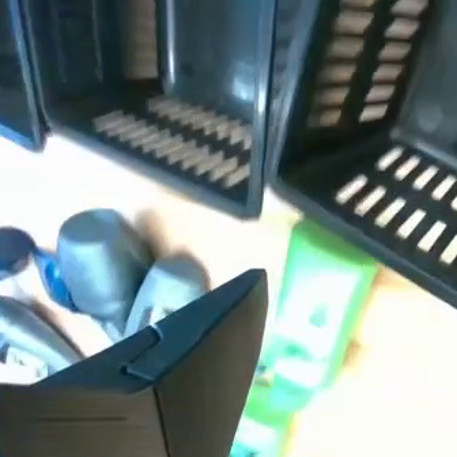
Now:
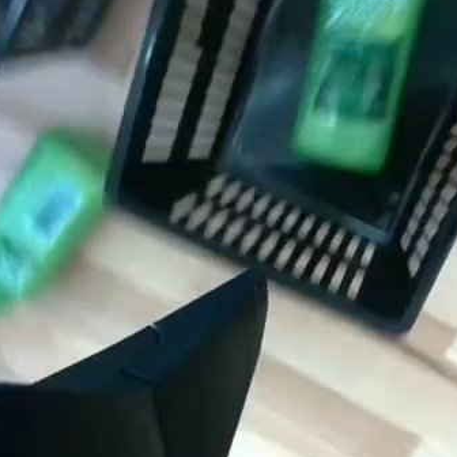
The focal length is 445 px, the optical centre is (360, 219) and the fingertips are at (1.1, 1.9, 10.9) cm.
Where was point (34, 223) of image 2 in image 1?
[312, 322]
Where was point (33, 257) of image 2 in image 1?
[320, 357]
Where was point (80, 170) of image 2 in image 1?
[339, 261]
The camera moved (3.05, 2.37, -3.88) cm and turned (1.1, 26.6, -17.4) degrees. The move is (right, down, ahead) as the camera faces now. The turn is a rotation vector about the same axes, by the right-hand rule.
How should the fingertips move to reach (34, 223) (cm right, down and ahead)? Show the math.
Match in image 1: (312, 322)
Lens distortion: small
Corrected for the turn = (312, 322) rotated by (-1.1, -26.6, 17.4) degrees = (37, 294)
Parallax in y = 294 - 223 = 71 px
Pixels from centre = 294 - 219 = 75 px
Depth = (focal length × move down - pixels from centre × move ahead) / parallax = (445 × 2.37 - 75 × (-3.88)) / 71 = (1054.65 - (-291)) / 71 = 1345.65 / 71 = 19.0 cm
Right of the camera ≈ -14.1 cm
Down from the camera ≈ 0.2 cm
Offset = (right, down, depth) - fingertips = (-14.1, 0.2, 19.0) - (1.1, 1.9, 10.9) = (-15.2, -1.7, 8.1) cm
Between the fingers? no
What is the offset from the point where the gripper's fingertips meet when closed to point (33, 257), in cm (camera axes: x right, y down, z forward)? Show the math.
Match in image 1: (320, 357)
Lens distortion: small
Corrected for the turn = (320, 357) rotated by (-1.1, -26.6, 17.4) degrees = (33, 337)
Parallax in y = 337 - 257 = 80 px
Pixels from centre = 337 - 219 = 118 px
Depth = (focal length × move down - pixels from centre × move ahead) / parallax = (445 × 2.37 - 118 × (-3.88)) / 80 = (1054.65 - (-457.84)) / 80 = 1512.49 / 80 = 18.9 cm
Right of the camera ≈ -14.1 cm
Down from the camera ≈ 1.7 cm
Offset = (right, down, depth) - fingertips = (-14.1, 1.7, 18.9) - (1.1, 1.9, 10.9) = (-15.2, -0.2, 8.0) cm
Between the fingers? no
